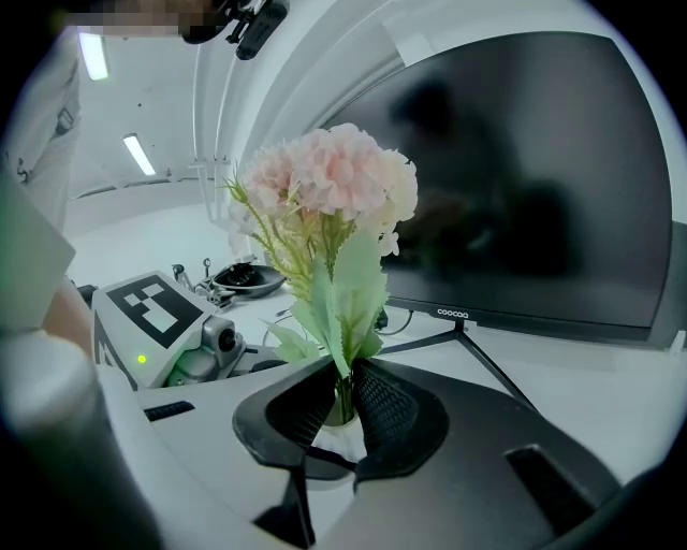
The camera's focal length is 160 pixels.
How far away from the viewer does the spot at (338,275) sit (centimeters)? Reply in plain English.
The camera is separated from the spot at (338,275) by 8.8 centimetres.
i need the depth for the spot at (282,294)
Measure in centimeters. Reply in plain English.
The picture puts the spot at (282,294) at a depth of 78.8 centimetres.
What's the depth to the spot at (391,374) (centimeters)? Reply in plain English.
The spot at (391,374) appears at a camera distance of 7.1 centimetres.
